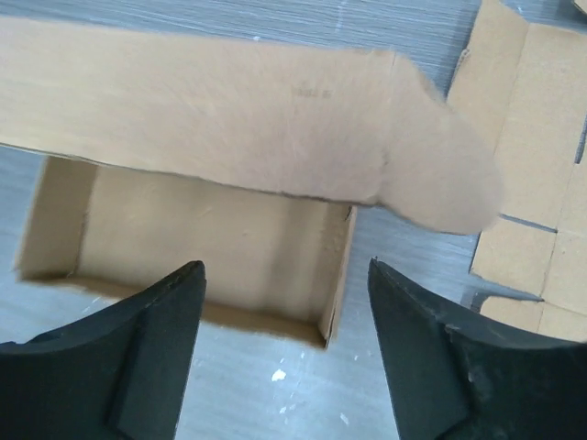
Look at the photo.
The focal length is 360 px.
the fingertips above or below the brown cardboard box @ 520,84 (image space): Below.
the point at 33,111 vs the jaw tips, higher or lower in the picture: Higher.
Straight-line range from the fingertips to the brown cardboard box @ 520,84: 30.2 centimeters.
